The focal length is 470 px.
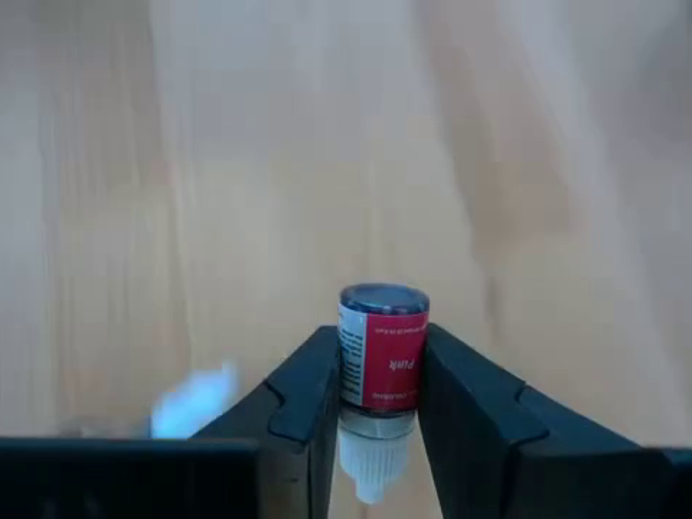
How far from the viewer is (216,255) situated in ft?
0.52

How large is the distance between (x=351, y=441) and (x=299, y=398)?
0.03m

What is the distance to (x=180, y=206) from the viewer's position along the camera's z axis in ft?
0.53

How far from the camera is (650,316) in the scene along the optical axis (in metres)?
0.15

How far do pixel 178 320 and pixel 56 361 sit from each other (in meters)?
0.04

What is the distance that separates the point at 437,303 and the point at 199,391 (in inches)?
3.22

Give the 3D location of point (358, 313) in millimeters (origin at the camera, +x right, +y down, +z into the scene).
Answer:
(2, 10, 88)

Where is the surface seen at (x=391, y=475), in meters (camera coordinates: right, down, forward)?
(0.009, 0.045, 0.097)

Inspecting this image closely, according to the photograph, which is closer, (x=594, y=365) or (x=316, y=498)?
(x=316, y=498)

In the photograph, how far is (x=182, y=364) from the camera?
0.15 meters

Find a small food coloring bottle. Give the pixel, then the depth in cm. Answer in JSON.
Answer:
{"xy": [382, 346], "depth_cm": 8.7}

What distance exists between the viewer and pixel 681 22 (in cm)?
17.3

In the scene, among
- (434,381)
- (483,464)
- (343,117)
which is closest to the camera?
(483,464)

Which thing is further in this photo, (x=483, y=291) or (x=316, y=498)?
(x=483, y=291)

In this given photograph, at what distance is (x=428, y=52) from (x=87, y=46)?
0.13 metres

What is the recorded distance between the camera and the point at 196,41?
17.7cm

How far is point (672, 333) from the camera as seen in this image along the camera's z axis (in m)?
0.15

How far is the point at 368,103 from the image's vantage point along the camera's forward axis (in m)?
0.17
